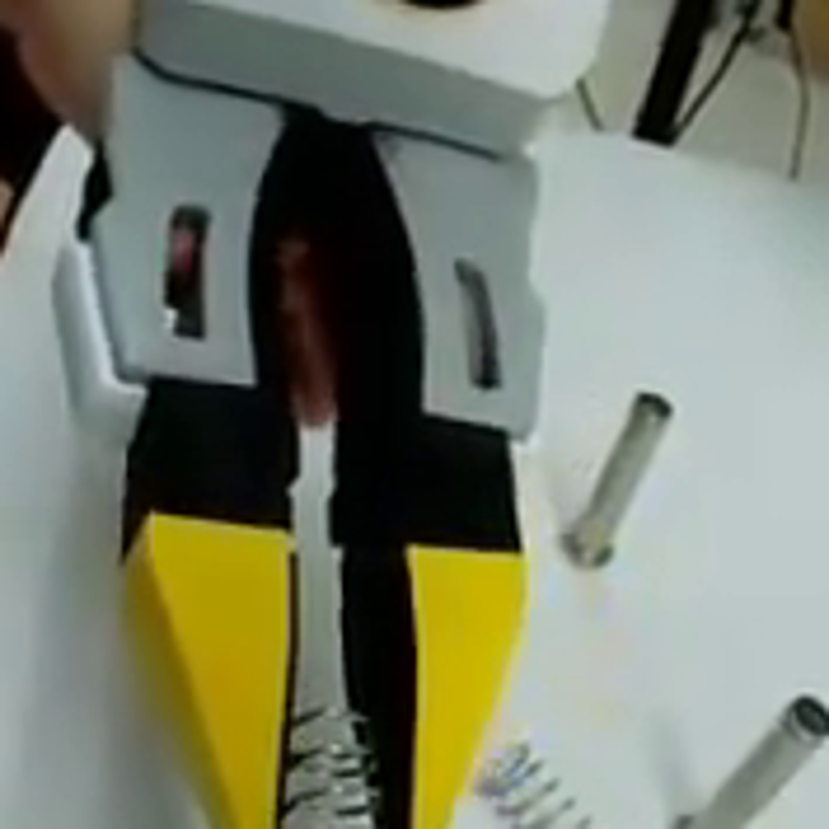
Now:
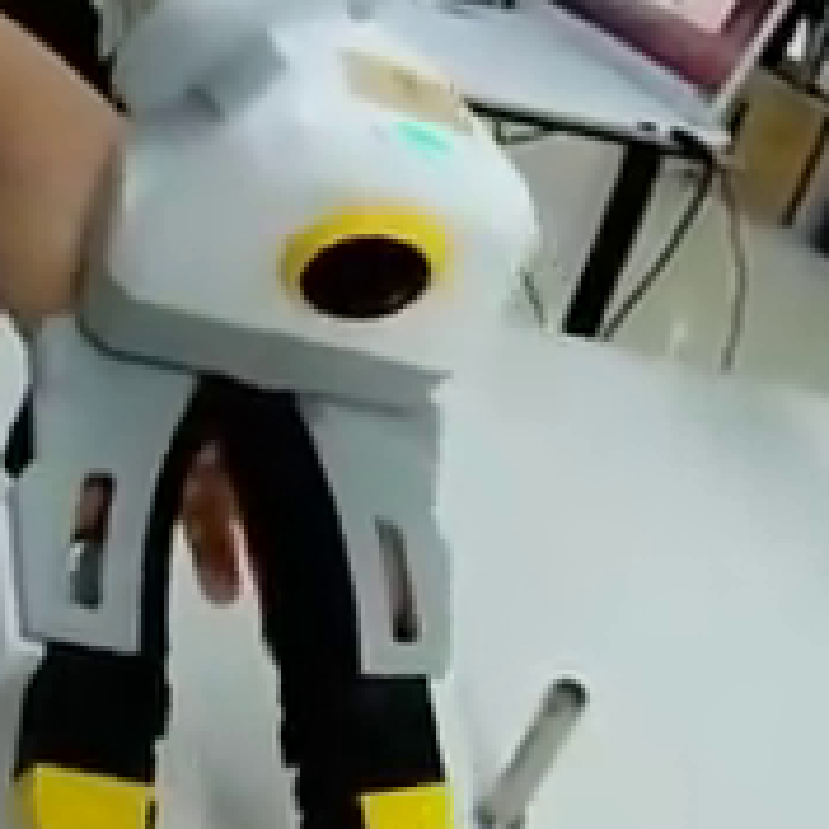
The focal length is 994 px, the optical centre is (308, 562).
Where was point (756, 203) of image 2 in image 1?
[818, 64]
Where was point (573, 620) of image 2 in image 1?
[652, 390]
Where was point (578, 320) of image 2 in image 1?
[645, 131]
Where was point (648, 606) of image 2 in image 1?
[726, 382]
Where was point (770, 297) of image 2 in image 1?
out of view
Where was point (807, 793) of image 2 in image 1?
out of view
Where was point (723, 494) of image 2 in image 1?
[795, 290]
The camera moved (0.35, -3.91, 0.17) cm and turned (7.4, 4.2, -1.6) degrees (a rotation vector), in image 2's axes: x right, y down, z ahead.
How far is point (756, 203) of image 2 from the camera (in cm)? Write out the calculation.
Same point in image 1: (818, 64)
Lens distortion: too large to triangulate
Estimated depth: about 414.5 cm
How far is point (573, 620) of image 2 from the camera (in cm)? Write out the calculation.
Same point in image 1: (652, 390)
Lens distortion: too large to triangulate
Estimated depth: about 38.6 cm
